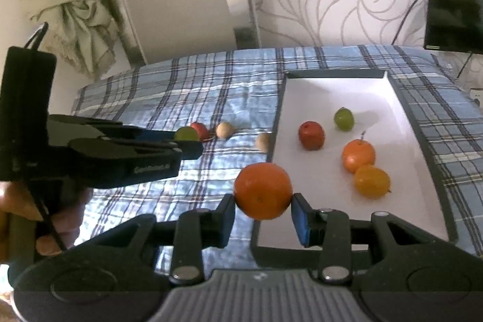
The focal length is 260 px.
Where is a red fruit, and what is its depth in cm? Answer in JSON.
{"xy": [311, 133], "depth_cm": 29.8}
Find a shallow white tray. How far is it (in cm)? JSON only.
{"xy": [319, 176], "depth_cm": 28.1}
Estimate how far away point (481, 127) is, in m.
0.295
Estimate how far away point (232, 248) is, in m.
0.227
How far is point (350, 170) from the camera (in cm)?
26.4
